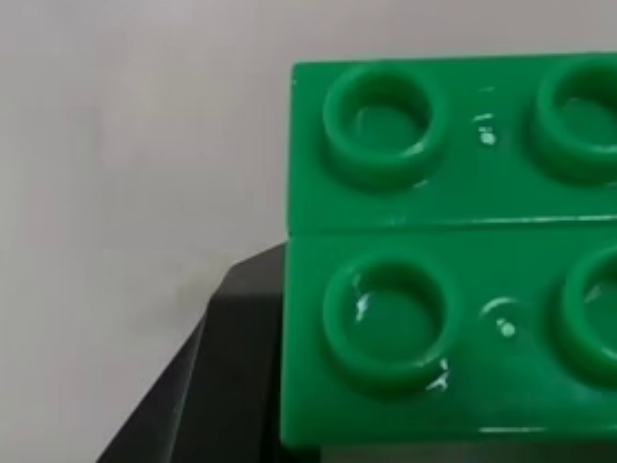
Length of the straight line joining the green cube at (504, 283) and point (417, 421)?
0.013 m

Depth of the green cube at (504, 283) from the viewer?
0.068 m

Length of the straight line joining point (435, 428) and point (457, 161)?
0.023 m

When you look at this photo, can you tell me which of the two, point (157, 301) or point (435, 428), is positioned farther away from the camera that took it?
point (157, 301)

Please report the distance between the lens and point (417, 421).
0.065 m

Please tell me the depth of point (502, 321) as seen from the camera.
0.067 m

